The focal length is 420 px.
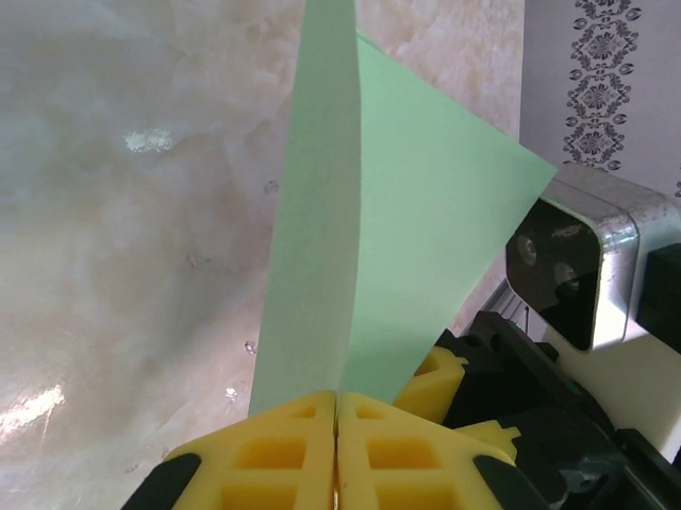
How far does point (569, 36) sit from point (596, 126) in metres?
0.123

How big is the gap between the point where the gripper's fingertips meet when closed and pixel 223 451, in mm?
34

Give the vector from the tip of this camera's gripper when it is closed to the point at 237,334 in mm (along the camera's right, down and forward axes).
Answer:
(-46, 2, 105)

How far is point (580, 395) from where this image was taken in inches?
4.94

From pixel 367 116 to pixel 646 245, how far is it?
0.207ft

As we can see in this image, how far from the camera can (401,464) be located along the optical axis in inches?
2.84

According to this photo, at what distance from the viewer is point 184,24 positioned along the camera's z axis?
15.6 cm

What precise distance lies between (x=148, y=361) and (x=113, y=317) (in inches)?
0.96

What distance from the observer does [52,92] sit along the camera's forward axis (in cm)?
12.6

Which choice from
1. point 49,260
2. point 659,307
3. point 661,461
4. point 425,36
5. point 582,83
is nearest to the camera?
point 659,307

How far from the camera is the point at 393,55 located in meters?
0.272

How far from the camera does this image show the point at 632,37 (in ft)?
1.663

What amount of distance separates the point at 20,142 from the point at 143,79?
0.151ft

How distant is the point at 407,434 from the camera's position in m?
0.071

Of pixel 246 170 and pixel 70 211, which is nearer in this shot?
pixel 70 211

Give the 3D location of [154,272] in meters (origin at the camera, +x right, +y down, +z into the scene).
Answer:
(-0.069, 0.005, 0.160)

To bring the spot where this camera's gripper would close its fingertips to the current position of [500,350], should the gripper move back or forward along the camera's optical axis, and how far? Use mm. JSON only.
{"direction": "forward", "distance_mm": 45}

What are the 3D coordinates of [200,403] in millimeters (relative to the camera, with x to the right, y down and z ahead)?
(-60, 65, 187)

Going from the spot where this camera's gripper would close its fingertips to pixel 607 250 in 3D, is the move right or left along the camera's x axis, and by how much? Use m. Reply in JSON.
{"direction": "right", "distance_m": 0.056}

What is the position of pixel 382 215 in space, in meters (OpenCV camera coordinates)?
(0.011, -0.010, 0.095)

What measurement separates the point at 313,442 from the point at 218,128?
0.144 meters

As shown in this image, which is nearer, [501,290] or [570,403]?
[570,403]

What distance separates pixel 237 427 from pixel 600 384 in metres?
0.113

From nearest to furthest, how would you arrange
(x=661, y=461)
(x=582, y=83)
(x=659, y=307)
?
1. (x=659, y=307)
2. (x=661, y=461)
3. (x=582, y=83)

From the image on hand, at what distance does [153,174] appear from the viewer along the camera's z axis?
6.09 inches

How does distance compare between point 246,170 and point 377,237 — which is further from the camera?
point 246,170

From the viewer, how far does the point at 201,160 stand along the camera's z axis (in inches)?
6.70
